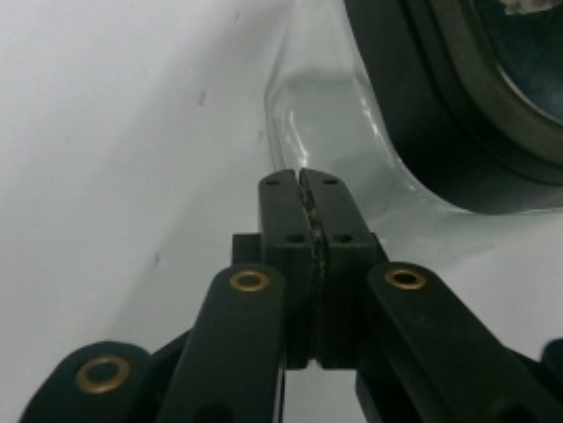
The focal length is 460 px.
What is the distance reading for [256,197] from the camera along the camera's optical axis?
0.458 ft

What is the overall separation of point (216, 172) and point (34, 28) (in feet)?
0.241

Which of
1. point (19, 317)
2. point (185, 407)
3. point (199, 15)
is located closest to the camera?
point (185, 407)

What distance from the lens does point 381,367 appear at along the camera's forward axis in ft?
0.249

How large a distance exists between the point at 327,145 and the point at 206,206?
4.3 cm

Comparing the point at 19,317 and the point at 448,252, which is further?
the point at 448,252

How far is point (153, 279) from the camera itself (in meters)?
0.125

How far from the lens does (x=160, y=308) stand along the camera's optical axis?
4.83 inches

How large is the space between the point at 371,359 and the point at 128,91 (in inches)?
4.27

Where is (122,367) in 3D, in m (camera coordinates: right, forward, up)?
(-0.021, 0.059, -0.021)

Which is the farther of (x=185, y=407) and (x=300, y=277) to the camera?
(x=300, y=277)

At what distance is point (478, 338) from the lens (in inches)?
2.48

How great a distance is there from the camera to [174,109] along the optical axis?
0.142m

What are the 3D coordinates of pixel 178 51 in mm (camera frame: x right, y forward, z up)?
(-34, 149, 53)

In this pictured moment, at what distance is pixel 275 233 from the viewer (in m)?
0.088

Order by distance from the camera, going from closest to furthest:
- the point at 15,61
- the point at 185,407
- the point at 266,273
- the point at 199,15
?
the point at 185,407 → the point at 266,273 → the point at 15,61 → the point at 199,15

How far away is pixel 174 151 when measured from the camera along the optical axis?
5.43 inches

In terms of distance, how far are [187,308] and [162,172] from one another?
4.1 cm

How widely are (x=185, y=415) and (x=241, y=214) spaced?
8.9cm

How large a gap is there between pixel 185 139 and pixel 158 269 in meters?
0.041

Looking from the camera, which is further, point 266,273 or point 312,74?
point 312,74

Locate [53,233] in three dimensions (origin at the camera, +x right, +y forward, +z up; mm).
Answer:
(-63, 122, -6)

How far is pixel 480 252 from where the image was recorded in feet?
0.499
